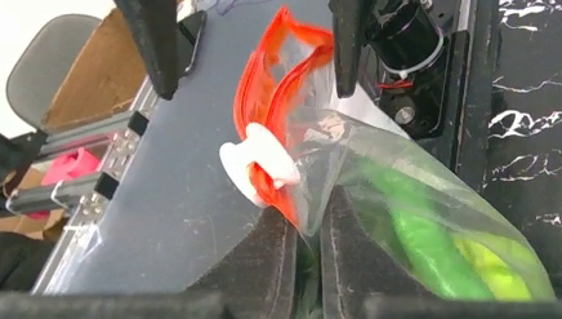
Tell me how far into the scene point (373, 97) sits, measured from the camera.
22in
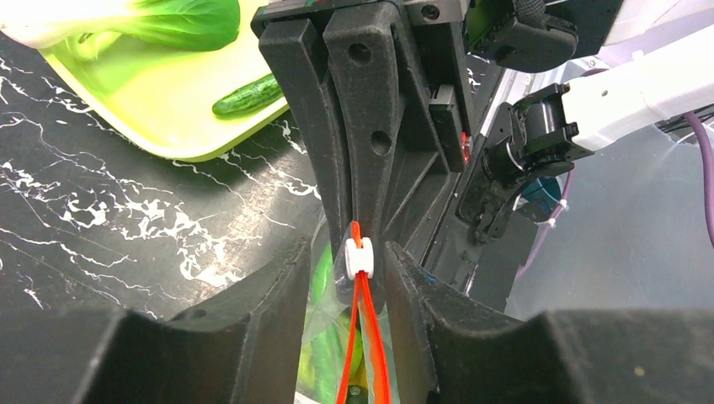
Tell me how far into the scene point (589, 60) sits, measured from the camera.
23in
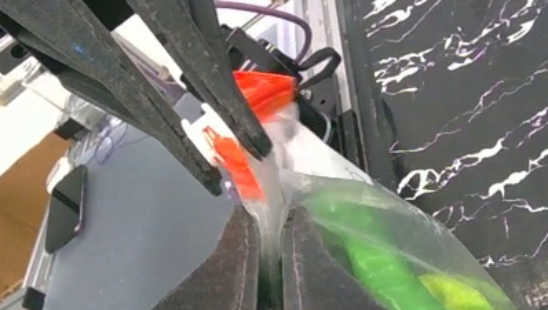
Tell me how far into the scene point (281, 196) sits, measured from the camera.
5in
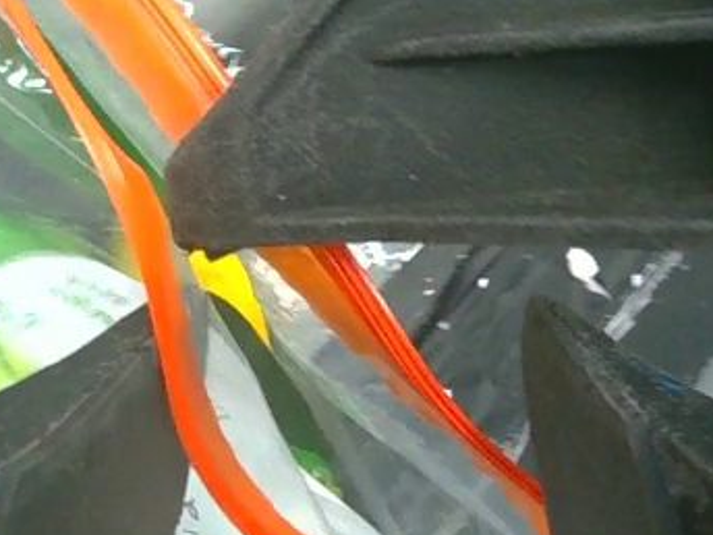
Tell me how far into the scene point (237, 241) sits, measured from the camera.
5in
